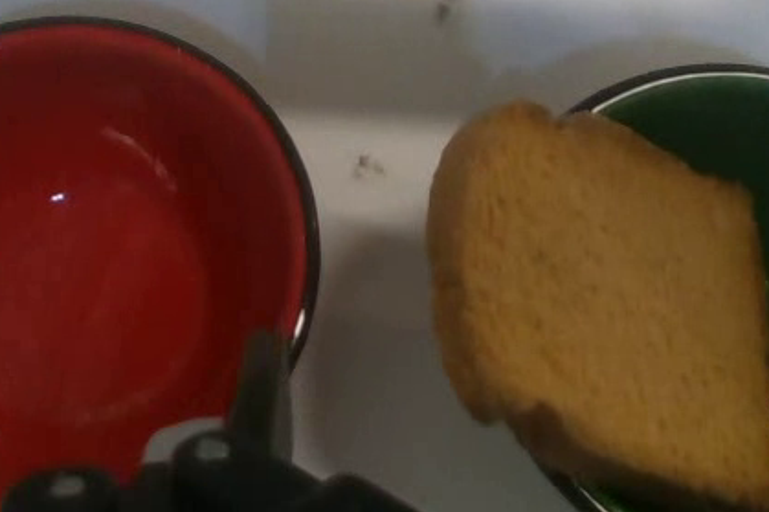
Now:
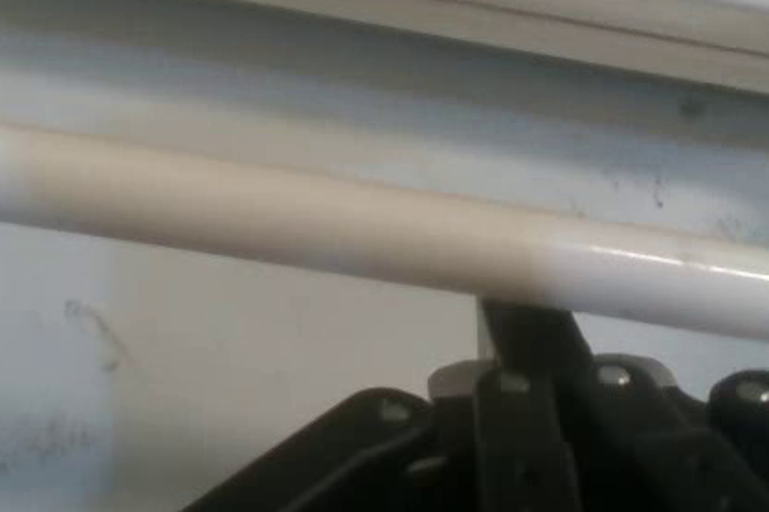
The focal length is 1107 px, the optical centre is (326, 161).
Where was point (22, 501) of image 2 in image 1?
out of view
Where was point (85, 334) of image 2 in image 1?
out of view
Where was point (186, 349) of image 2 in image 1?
out of view
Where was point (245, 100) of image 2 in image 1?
out of view
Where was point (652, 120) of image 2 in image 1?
out of view
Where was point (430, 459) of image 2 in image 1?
moved
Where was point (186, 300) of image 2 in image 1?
out of view
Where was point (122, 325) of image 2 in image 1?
out of view
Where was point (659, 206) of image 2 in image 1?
out of view
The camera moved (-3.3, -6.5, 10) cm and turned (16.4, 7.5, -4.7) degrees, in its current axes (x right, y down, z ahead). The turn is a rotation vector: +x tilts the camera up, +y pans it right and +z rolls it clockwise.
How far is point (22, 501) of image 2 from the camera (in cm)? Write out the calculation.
In image 1: out of view, so can't triangulate
Depth by eye ≈ 32.4 cm
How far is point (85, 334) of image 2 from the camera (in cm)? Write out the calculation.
In image 1: out of view, so can't triangulate
Depth by eye ≈ 35.9 cm
